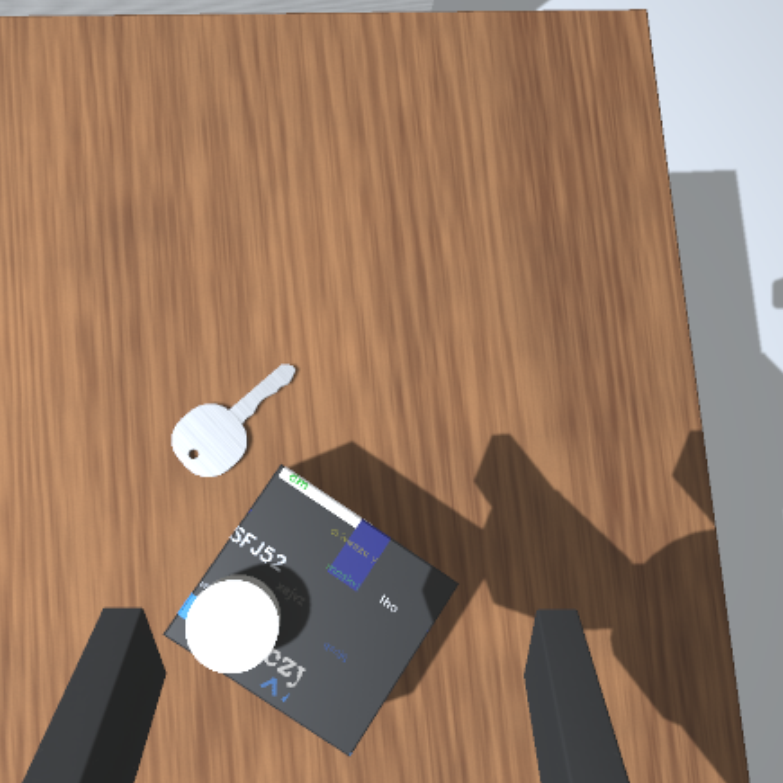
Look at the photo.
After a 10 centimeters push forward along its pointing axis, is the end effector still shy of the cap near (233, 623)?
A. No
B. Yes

A.

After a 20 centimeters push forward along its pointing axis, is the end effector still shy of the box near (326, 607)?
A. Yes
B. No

B.

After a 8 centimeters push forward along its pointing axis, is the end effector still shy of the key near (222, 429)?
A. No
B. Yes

B.

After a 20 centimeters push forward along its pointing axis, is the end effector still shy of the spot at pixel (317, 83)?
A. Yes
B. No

A.

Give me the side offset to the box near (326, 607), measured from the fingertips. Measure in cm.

Left: 1.4 centimeters

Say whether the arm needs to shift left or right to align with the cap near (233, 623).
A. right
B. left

B.

